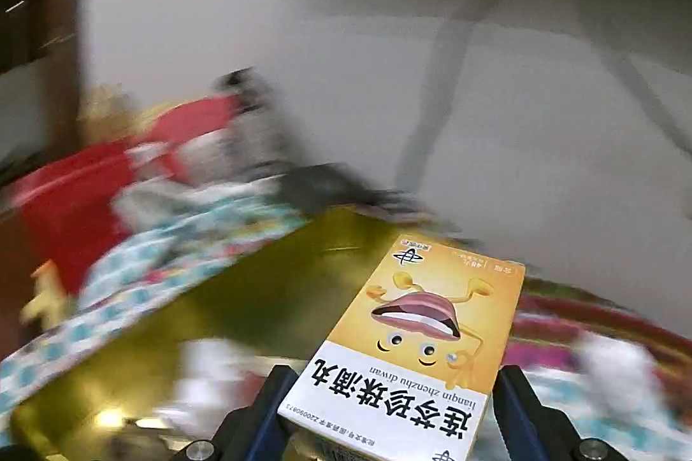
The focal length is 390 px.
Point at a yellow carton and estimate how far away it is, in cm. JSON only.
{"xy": [391, 398], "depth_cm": 9.6}
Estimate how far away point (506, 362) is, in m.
0.28
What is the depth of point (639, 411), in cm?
22.1
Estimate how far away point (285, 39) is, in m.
0.48
